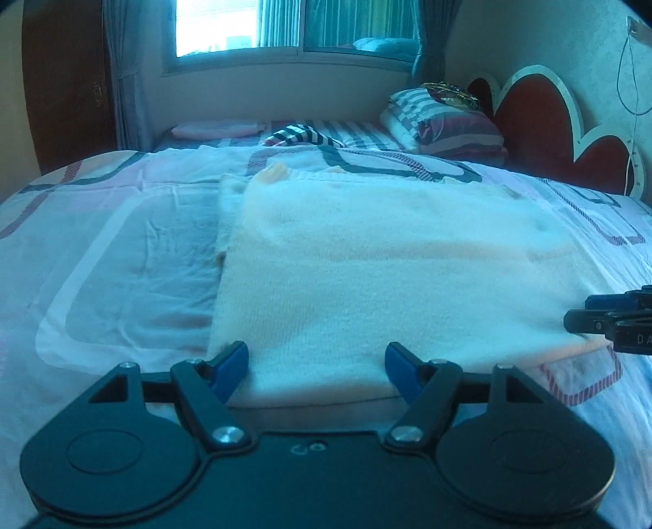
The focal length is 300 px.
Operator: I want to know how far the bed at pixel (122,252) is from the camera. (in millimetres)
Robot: Looks like 222mm.
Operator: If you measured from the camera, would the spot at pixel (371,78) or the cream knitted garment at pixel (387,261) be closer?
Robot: The cream knitted garment at pixel (387,261) is closer to the camera.
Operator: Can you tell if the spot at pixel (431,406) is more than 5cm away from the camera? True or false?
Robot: True
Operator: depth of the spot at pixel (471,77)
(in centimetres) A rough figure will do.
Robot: 154cm, roughly.
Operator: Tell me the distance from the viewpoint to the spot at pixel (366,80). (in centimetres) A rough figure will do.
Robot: Maybe 162cm.
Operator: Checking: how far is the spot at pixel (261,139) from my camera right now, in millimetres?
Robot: Roughly 1373mm.
